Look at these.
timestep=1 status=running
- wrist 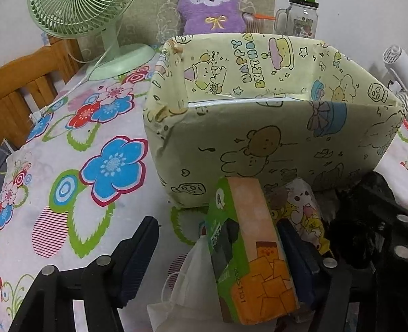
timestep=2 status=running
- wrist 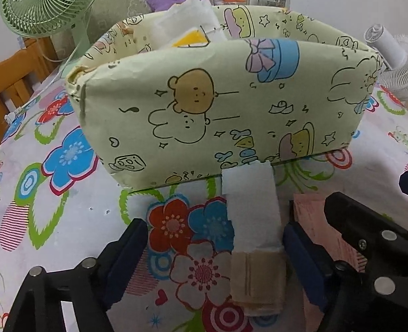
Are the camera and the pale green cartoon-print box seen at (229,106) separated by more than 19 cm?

no

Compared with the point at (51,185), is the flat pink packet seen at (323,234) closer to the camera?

yes

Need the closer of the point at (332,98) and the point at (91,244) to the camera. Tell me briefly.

Looks like the point at (332,98).

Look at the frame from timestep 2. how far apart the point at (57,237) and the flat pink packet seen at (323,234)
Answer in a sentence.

They're about 19.6 cm apart.

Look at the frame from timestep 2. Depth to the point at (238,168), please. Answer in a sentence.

That's 13.3 cm.

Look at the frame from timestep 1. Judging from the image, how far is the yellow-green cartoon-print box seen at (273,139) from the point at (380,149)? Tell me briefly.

11.7 cm or so.

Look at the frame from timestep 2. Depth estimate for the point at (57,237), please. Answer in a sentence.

The depth is 12.8 cm.

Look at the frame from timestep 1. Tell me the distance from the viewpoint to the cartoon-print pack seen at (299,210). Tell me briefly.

Approximately 12.5 cm.

